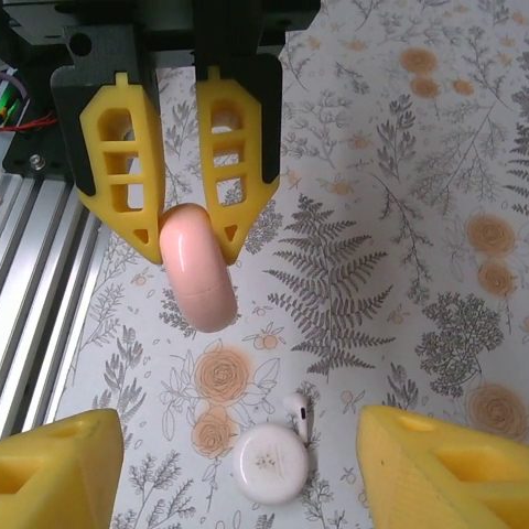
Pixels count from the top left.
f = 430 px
- Teleop check — nudging the hand 0.2 m forward, would it still be short of the round white disc?
- no
- Point the gripper at the round white disc: going by the camera picture, up or down? Reply in plain English.
- For pointing at the round white disc, the required shift in the wrist image is down.
- What distance along the pointing axis separates the jaws from the white earbud (metres)? Reply in plain English.
- Projected onto the approach axis, the distance from the fingertips to the white earbud comes to 0.150 m.
